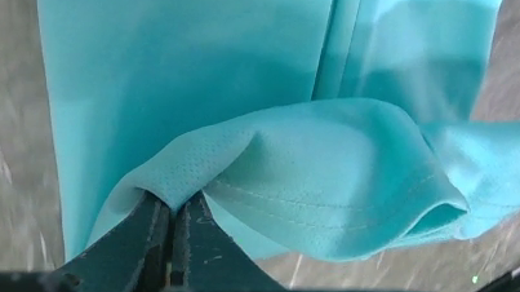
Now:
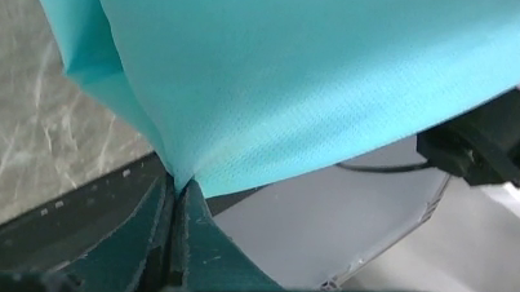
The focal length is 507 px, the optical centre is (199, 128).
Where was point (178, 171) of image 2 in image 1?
moved
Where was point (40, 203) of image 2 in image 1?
out of view
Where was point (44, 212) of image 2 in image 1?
out of view
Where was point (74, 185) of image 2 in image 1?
out of view
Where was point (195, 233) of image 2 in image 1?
on the gripper
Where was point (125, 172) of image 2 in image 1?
out of view
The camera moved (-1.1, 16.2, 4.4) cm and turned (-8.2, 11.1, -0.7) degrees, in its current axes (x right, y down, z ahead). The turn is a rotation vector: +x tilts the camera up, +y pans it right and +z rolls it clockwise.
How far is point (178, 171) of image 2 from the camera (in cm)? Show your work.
In image 1: it moved, so can't triangulate
Depth ≈ 14.3 cm
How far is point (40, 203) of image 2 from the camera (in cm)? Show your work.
In image 1: out of view, so can't triangulate
Depth ≈ 34.1 cm
